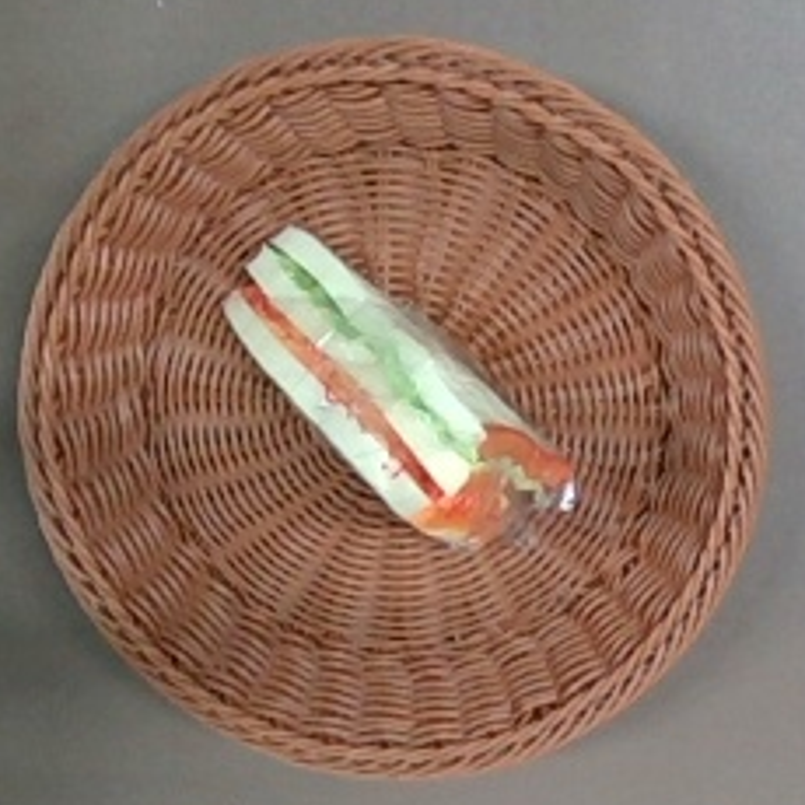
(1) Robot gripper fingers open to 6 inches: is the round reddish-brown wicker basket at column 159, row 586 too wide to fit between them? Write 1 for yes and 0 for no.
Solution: 1
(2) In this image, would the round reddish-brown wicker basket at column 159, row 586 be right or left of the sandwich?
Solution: Left.
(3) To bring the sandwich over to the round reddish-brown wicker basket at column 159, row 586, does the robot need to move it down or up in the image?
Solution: Down.
